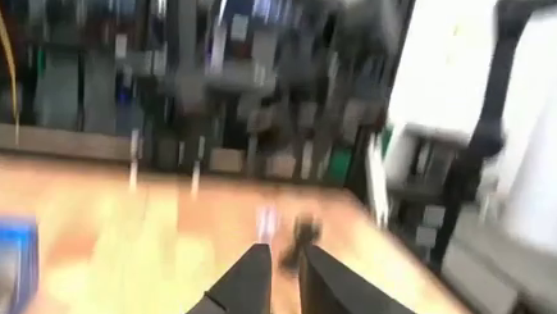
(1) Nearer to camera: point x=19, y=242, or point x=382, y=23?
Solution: Point x=19, y=242.
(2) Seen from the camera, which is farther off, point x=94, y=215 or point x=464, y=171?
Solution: Point x=464, y=171.
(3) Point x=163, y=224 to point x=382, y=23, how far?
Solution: 0.384 m.
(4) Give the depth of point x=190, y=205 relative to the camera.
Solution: 0.628 m.
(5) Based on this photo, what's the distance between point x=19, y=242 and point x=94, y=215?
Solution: 0.201 m.
